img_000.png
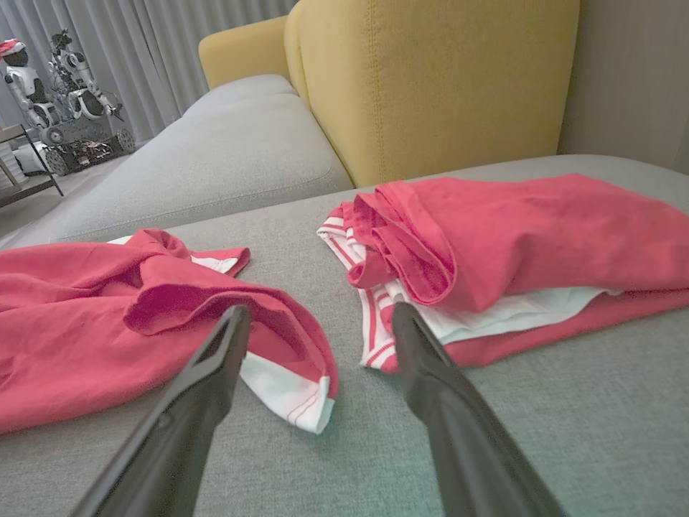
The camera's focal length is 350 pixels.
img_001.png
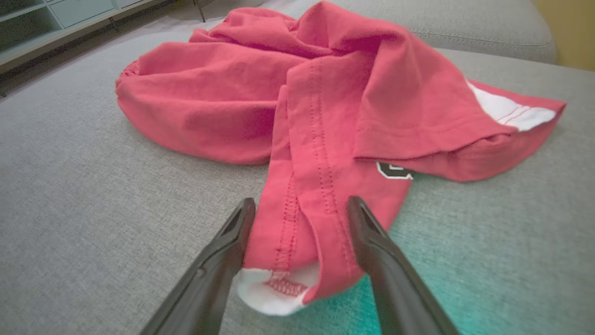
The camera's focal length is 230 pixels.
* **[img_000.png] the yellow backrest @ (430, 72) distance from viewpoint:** 489 mm
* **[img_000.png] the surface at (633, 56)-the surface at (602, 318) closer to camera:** the surface at (602, 318)
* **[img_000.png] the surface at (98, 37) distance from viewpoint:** 2937 mm
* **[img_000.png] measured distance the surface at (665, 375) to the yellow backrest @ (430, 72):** 441 mm
